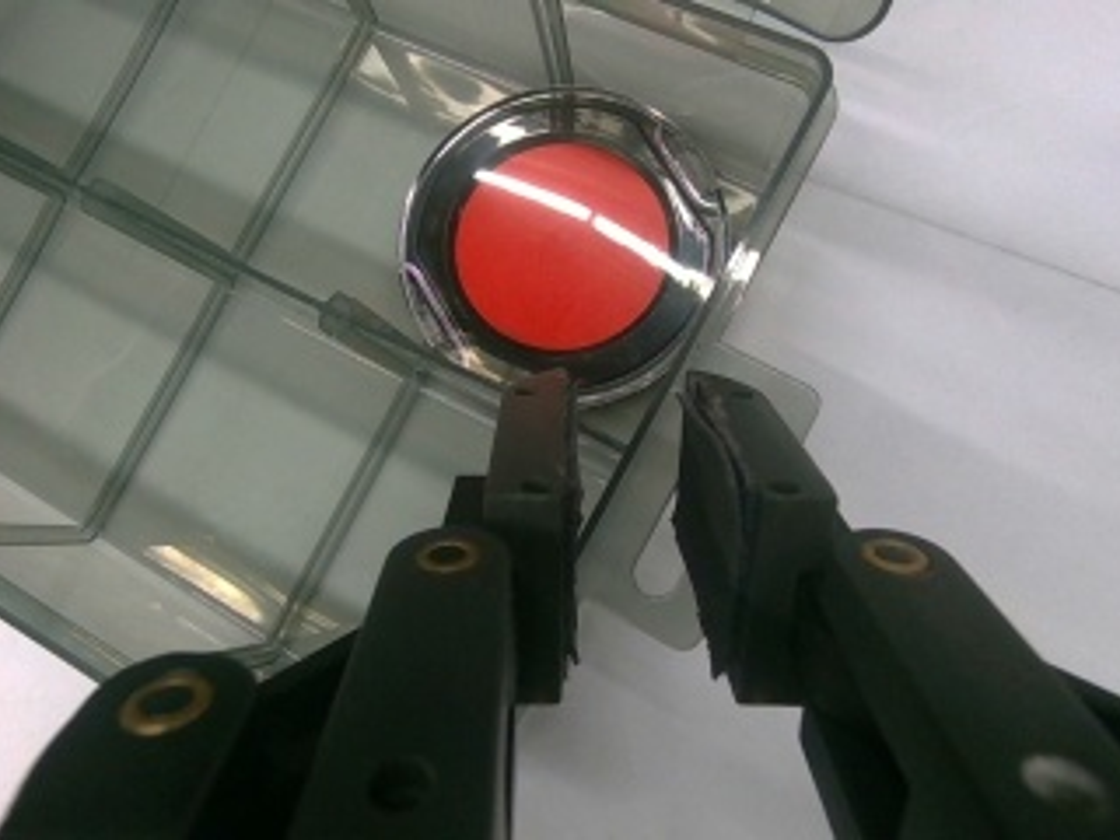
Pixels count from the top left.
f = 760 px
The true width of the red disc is 0.04 m.
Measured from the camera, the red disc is 0.14 m away.
